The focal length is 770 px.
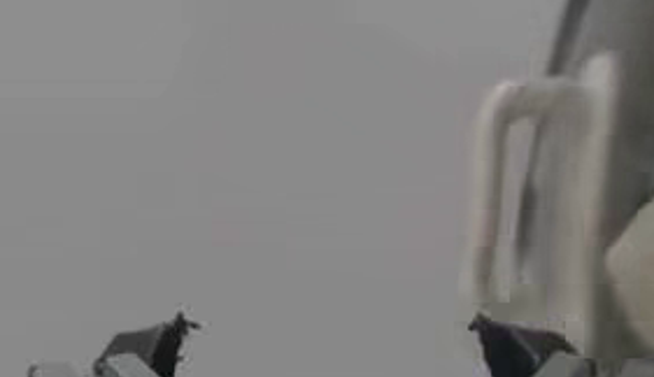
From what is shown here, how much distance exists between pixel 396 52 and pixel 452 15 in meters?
0.06

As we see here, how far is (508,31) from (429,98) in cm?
8.7

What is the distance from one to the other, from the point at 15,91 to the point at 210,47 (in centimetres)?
15.6

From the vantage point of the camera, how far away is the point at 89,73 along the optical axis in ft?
1.94

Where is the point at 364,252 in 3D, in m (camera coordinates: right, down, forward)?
(0.028, 0.049, 0.607)

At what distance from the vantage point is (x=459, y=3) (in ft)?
2.04

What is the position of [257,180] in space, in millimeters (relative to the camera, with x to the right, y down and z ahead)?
(-56, -7, 602)

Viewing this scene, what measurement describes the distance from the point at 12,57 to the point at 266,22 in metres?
0.20

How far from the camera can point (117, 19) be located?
59.7 centimetres

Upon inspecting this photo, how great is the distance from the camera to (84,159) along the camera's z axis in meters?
0.59

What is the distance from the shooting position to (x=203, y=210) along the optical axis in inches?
23.50

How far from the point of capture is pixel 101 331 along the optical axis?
0.58 meters

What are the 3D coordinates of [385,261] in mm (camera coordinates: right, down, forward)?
(45, 57, 608)

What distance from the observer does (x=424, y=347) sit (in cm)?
60.6

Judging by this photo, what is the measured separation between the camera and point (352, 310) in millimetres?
604

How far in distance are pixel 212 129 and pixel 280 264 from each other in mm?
118

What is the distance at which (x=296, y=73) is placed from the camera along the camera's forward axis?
1.999 ft
